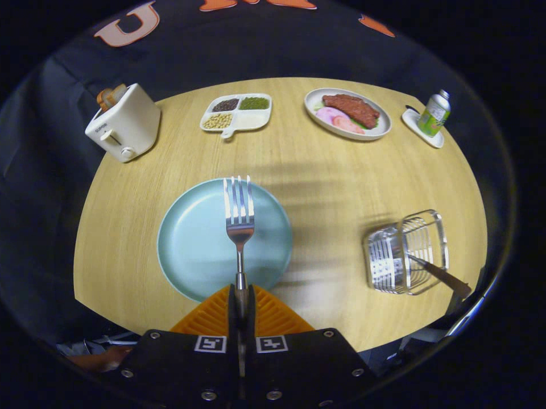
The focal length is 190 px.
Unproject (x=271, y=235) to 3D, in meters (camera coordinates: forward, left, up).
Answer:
(0.260, 0.002, -0.050)

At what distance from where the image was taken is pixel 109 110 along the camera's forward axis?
0.760 feet

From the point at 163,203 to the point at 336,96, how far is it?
0.481 metres

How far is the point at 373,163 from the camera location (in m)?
0.306

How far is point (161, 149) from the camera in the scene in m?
0.373

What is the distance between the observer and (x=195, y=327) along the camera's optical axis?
7.1 cm

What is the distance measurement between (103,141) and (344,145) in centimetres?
50.8

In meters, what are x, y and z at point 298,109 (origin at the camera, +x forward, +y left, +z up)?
(0.385, -0.069, 0.256)

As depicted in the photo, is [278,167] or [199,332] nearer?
[199,332]

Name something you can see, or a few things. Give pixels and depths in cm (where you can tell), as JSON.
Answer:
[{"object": "fork", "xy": [239, 218]}, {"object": "blue plate", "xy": [192, 250], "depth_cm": 26.1}, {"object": "wire cutlery holder", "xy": [405, 253]}]

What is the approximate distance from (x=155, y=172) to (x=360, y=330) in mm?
518

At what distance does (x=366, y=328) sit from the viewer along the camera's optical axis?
7.68 inches

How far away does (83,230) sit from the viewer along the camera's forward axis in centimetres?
29.8

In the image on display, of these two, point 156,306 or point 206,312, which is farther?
point 156,306

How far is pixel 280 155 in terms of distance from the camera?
32.9 cm

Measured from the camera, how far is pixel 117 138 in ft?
0.918

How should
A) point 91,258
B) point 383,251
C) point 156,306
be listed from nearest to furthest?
1. point 383,251
2. point 156,306
3. point 91,258

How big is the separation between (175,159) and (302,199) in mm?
282
